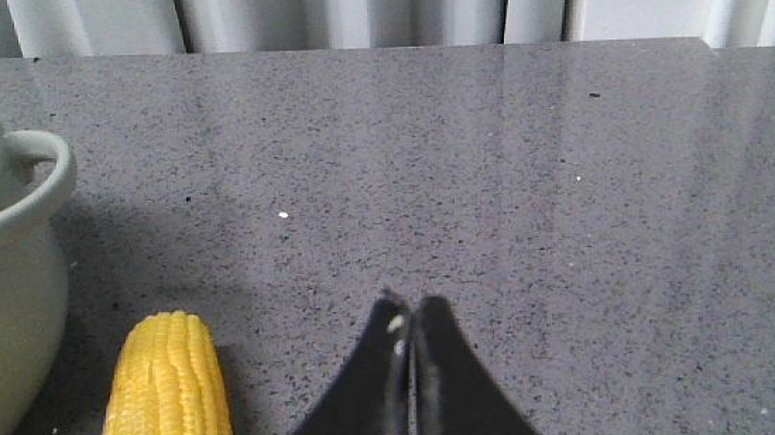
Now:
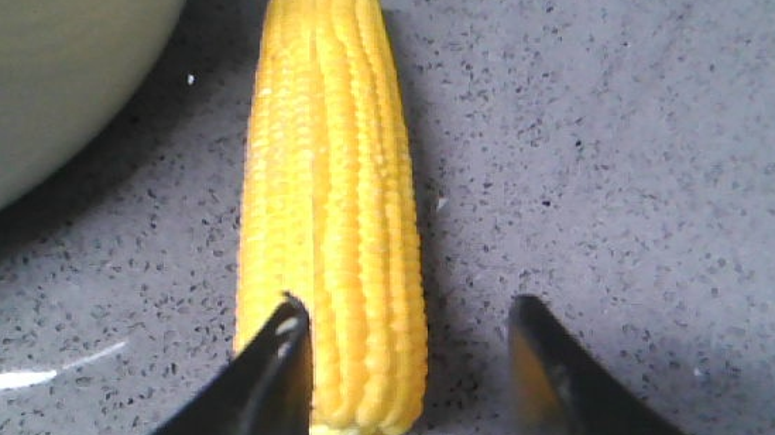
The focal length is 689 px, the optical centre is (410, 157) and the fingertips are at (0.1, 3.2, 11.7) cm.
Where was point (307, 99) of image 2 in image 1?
[143, 413]
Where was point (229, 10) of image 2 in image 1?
[92, 370]
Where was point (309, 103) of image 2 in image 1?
[145, 415]
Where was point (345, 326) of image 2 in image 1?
out of view
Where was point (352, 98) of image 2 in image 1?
[180, 406]
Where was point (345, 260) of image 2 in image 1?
out of view
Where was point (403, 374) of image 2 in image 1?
out of view
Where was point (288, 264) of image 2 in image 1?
out of view
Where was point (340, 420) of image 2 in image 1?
out of view
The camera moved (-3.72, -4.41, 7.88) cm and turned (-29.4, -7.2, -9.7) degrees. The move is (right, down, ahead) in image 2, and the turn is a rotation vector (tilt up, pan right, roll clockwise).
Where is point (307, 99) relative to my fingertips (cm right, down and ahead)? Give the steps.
Same point in image 1: (143, 413)
Lens distortion: small
Corrected for the turn = (143, 413) rotated by (29.4, 7.2, 9.7) degrees = (240, 8)
Parallax in y = 8 - 99 = -91 px
Pixels from centre = 8 - 157 = -149 px
Depth = (focal length × move down - pixels from centre × move ahead) / parallax = (689 × (-4.41) - (-149) × 7.88) / (-91) = (-3038.49 - (-1174.12)) / (-91) = -1864.37 / (-91) = 20.5 cm
Right of the camera = (x - centre x) × depth / focal length = (307 - 410) × 20.5 / 689 = -3.1 cm
Down from the camera = (y - centre y) × depth / focal length = (99 - 157) × 20.5 / 689 = -1.7 cm
From the fingertips = (right, down, depth) - fingertips = (-3.1, -1.7, 20.5) - (0.1, 3.2, 11.7) = (-3.2, -4.9, 8.8) cm
Would closing now pinch that exact spot? no
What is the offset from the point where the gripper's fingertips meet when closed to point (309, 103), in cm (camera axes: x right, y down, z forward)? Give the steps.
Same point in image 1: (145, 415)
Lens distortion: small
Corrected for the turn = (145, 415) rotated by (29.4, 7.2, 9.7) degrees = (242, 11)
Parallax in y = 11 - 103 = -92 px
Pixels from centre = 11 - 157 = -146 px
Depth = (focal length × move down - pixels from centre × move ahead) / parallax = (689 × (-4.41) - (-146) × 7.88) / (-92) = (-3038.49 - (-1150.48)) / (-92) = -1888.01 / (-92) = 20.5 cm
Right of the camera = (x - centre x) × depth / focal length = (309 - 410) × 20.5 / 689 = -3.0 cm
Down from the camera = (y - centre y) × depth / focal length = (103 - 157) × 20.5 / 689 = -1.6 cm
From the fingertips = (right, down, depth) - fingertips = (-3.0, -1.6, 20.5) - (0.1, 3.2, 11.7) = (-3.1, -4.8, 8.8) cm
Would closing now pinch that exact spot? no
